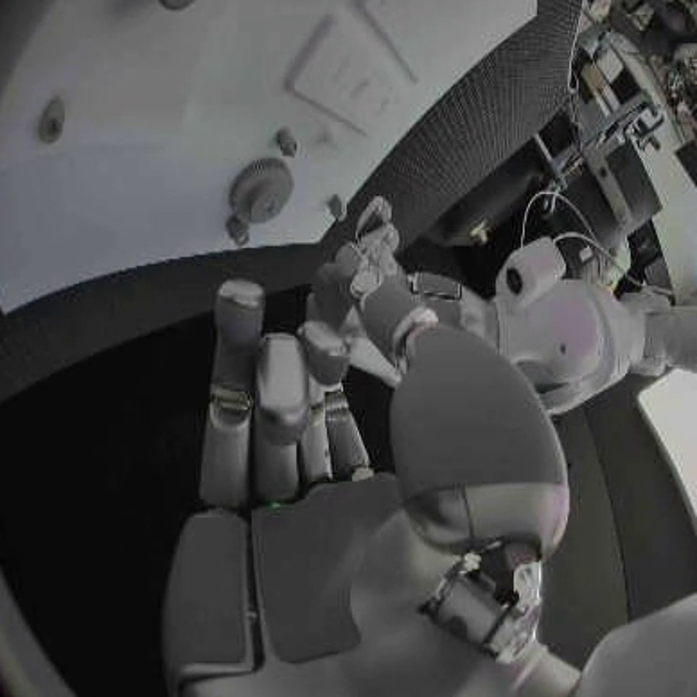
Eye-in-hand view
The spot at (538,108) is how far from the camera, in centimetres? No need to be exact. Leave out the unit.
28

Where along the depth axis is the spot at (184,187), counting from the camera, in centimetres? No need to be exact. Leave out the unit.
15

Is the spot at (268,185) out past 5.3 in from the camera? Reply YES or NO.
YES

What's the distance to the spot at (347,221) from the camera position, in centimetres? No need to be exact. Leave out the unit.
37

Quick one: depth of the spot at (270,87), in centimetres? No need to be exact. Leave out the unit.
12

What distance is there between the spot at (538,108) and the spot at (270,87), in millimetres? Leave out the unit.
510

